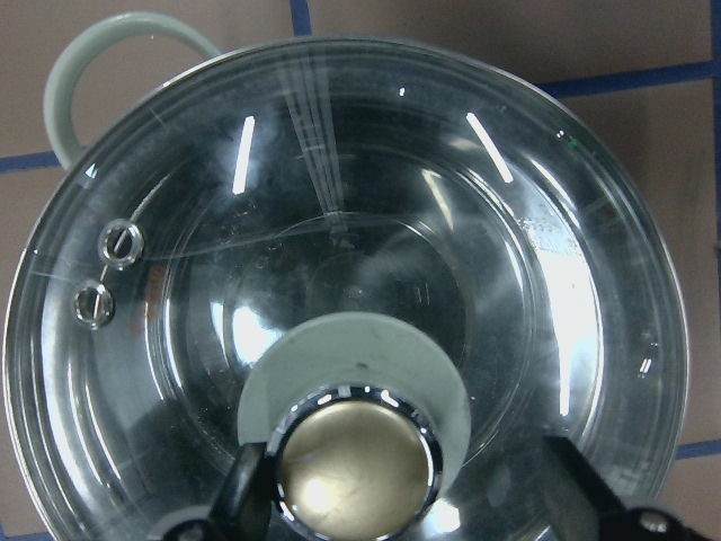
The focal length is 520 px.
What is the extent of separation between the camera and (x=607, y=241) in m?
0.185

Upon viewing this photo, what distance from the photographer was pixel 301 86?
173mm

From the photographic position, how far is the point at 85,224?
18.0 centimetres

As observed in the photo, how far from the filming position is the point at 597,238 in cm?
18.7

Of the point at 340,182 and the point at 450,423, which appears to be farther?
the point at 340,182

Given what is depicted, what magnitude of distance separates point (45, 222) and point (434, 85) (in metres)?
0.139

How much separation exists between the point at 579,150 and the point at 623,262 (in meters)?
0.043

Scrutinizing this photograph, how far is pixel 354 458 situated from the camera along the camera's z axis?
13.9 centimetres

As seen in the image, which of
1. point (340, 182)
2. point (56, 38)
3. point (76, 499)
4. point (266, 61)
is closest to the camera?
point (266, 61)

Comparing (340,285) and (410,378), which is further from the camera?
(340,285)

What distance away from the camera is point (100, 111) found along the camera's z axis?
299 millimetres

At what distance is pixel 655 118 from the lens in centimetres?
30.5

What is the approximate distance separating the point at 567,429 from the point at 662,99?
0.211 metres

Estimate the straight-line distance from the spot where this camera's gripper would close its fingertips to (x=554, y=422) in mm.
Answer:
82

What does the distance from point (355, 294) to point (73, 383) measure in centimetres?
12.5

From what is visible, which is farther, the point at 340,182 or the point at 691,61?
the point at 691,61

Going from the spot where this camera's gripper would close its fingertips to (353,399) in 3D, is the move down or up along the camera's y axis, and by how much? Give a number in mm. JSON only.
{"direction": "up", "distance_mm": 24}

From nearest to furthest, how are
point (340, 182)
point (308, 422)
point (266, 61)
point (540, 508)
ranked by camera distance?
1. point (308, 422)
2. point (266, 61)
3. point (540, 508)
4. point (340, 182)

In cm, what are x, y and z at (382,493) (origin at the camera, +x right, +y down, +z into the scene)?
(0.5, 6.0, 14.0)

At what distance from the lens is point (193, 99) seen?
0.173m

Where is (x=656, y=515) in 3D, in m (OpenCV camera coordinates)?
(0.059, 0.050, 0.106)

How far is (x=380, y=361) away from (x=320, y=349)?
1.8cm

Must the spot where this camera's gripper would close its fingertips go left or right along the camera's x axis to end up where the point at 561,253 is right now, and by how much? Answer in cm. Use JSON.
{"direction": "right", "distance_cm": 6.2}

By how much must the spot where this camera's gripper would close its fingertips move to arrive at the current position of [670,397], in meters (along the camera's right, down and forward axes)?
(0.099, -0.012, 0.027)

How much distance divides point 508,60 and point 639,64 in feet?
0.250

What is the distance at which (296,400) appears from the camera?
0.481 ft

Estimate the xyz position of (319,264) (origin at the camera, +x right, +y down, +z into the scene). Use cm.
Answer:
(-2.2, -0.3, 25.3)
